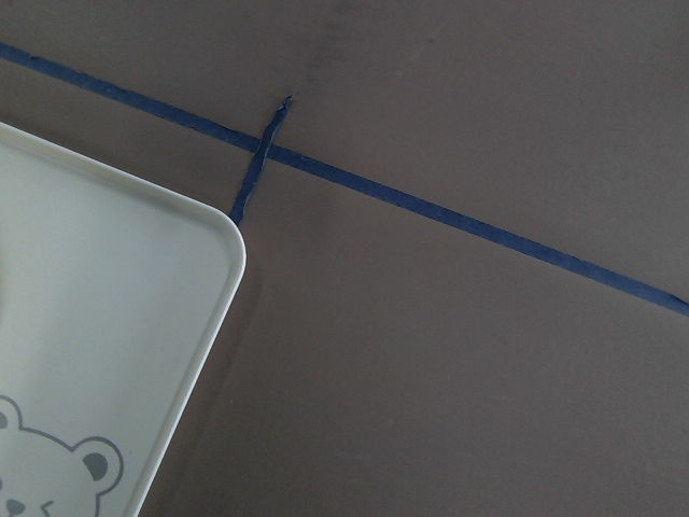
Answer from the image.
Query: What's the z-distance of pixel [631, 116] from the camera? Answer in centimetres. Reply in plain English.
Result: The camera is 33.9 cm from pixel [631, 116].
Query: What's the z-distance of pixel [152, 372] from the camera? Answer in centimetres. Reply in plain English.
Result: The camera is 31.0 cm from pixel [152, 372].
Query: What's the z-distance of pixel [153, 383] from the camera? Answer in centimetres. Reply in plain English.
Result: The camera is 30.9 cm from pixel [153, 383].
Query: What's the z-distance of pixel [529, 324] from the camera? Answer in centimetres. Reply in plain English.
Result: The camera is 32.4 cm from pixel [529, 324].
Query: What's the z-distance of pixel [297, 430] from the camera? Answer in centimetres. Reply in plain English.
Result: The camera is 31.3 cm from pixel [297, 430].
Query: What's the z-distance of pixel [537, 397] from the camera? Answer in centimetres. Reply in plain English.
Result: The camera is 31.9 cm from pixel [537, 397].
Query: What is the depth value of pixel [649, 459]? Answer in centimetres. Reply in plain English.
Result: I'd estimate 31.8 cm.
